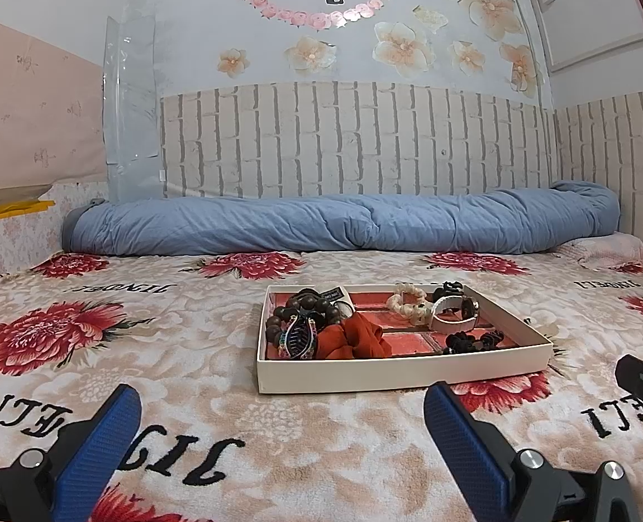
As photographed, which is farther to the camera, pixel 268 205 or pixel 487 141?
pixel 487 141

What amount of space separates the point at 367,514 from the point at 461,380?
18.9 cm

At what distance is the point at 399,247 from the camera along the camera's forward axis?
0.977 metres

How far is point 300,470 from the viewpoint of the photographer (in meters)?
0.208

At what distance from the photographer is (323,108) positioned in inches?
51.71

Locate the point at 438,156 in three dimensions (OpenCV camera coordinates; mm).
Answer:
(505, -447, 1369)

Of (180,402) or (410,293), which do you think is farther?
(410,293)

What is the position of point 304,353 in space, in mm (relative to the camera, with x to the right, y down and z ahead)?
(-16, 92, 336)

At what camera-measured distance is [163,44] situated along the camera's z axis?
1.210m

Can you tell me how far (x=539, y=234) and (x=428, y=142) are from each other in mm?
621

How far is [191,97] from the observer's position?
1.276 m

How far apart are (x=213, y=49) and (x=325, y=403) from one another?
4.849 ft

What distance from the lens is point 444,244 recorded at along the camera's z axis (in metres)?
0.975

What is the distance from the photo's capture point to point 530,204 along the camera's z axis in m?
1.001

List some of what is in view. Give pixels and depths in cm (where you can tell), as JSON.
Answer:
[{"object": "watch band", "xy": [454, 315]}, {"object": "pale bracelet", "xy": [406, 301]}, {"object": "flowered bed blanket", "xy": [180, 454], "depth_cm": 20.9}, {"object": "white tray", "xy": [398, 368], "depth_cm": 30.3}, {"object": "orange scrunchie", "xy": [356, 338], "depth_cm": 33.0}]

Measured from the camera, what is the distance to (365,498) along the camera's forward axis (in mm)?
183

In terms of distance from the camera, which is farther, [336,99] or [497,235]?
[336,99]

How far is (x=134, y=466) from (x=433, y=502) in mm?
207
